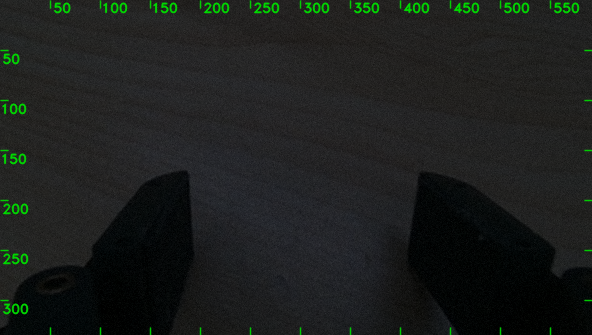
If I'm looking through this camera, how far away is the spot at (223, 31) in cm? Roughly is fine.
15 cm
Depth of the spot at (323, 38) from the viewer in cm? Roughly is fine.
16 cm
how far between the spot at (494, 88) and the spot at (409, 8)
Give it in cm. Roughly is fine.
5 cm
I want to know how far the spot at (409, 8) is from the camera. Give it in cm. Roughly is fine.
17 cm
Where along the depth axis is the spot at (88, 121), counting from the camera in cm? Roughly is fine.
13 cm
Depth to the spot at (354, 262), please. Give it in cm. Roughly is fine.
11 cm
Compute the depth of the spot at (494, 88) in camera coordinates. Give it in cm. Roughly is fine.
15 cm
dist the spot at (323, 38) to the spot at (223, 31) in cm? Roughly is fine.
4 cm
